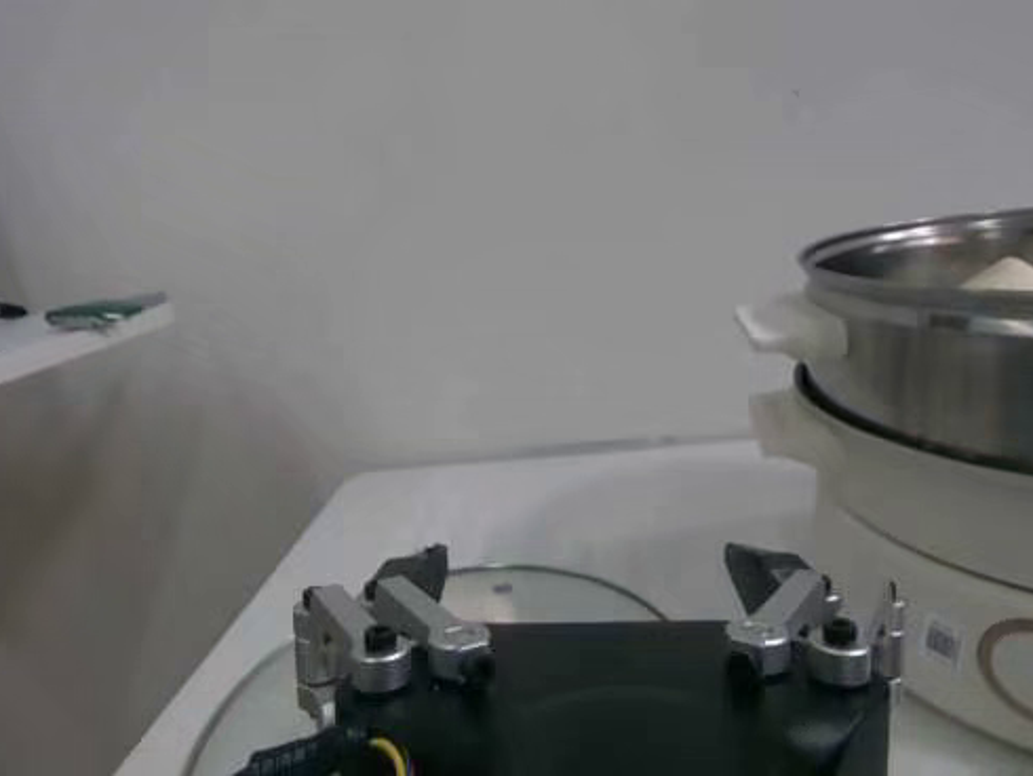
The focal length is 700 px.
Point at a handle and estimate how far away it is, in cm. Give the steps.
Pixel: (787, 323)
Edge pixels: (743, 327), (844, 327)
Span in the image = 844 − 743 = 101 px
Actual span ≈ 5.1 cm
Depth = focal length × actual span ÷ span in the image = 700 × 5.1 ÷ 101 = 35.3 cm
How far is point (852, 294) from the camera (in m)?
0.319
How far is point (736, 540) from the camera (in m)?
0.525
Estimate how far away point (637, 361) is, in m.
0.693
